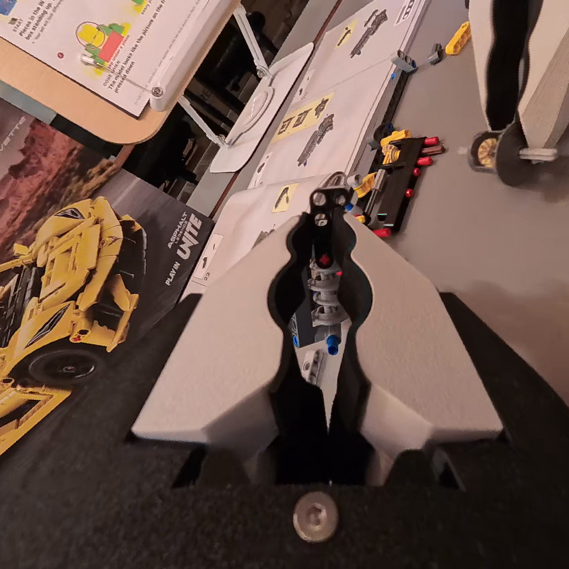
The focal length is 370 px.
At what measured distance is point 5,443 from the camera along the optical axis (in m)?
0.389

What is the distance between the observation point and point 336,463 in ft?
0.617

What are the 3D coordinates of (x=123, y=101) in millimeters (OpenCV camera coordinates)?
(-180, -214, 436)

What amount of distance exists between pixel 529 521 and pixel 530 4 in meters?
0.192

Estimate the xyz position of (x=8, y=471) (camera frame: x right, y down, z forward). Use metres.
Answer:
(-0.252, 0.172, 0.391)

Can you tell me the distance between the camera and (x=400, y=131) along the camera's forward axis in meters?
0.246

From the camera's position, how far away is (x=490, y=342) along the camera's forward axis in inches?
3.08

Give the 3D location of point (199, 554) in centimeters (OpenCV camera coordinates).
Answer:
(-1.0, 3.3, 5.0)

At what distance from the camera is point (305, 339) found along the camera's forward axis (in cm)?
16.9

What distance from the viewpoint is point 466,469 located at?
5.8 cm

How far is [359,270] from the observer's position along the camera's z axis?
0.102 metres

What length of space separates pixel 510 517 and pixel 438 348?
0.034 m

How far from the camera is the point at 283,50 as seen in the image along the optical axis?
645mm

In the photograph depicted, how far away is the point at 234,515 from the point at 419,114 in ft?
0.911

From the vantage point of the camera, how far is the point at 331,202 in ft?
0.446
